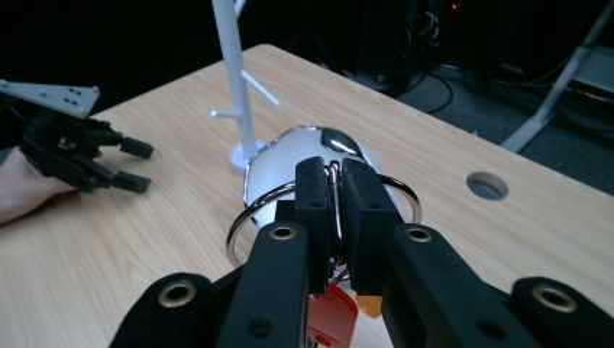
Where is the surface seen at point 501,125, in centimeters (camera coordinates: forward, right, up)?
(151.7, 94.7, 23.4)

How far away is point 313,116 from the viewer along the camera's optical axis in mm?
513

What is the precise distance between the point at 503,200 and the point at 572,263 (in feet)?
0.30

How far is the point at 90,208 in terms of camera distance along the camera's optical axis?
1.296 feet

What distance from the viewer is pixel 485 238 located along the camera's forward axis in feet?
1.14

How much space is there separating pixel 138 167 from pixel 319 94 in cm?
31.3

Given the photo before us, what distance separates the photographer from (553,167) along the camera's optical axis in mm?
1338

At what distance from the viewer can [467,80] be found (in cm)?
180.2

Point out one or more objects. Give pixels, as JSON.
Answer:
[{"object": "metal key ring", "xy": [246, 218]}]

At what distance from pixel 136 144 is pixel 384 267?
438 millimetres

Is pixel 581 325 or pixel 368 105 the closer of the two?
pixel 581 325

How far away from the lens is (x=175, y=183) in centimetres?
42.1

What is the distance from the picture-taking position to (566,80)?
4.304ft

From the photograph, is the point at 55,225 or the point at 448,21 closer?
the point at 55,225

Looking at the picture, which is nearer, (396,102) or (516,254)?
(516,254)

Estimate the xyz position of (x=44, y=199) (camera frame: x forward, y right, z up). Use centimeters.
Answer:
(36.5, -30.6, -3.0)

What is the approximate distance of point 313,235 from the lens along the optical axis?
0.268 ft

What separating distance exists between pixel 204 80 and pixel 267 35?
98.9cm
